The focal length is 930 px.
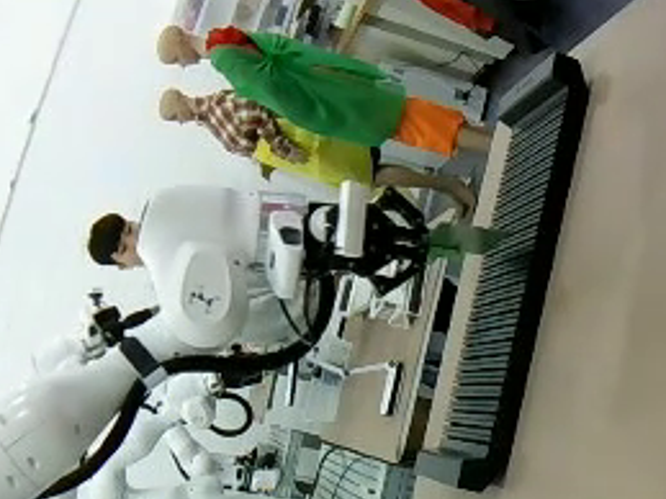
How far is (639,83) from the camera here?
0.858 meters

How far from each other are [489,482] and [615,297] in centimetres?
25.2

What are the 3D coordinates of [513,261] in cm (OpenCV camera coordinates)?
(19.6, 1.1, 100.2)

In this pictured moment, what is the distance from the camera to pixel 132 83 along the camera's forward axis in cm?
539.2

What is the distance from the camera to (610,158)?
34.46 inches

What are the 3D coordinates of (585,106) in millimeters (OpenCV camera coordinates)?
(268, -161, 979)

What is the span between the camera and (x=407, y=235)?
39.85 inches

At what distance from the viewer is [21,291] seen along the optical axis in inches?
204.96

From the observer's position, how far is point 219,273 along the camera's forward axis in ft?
3.287

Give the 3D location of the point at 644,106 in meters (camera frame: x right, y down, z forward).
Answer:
(0.285, -0.141, 0.832)

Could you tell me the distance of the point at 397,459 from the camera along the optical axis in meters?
2.024

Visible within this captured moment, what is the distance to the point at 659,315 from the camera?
2.261ft

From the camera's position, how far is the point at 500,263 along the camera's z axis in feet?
3.464

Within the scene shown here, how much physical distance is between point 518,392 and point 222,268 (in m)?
0.343
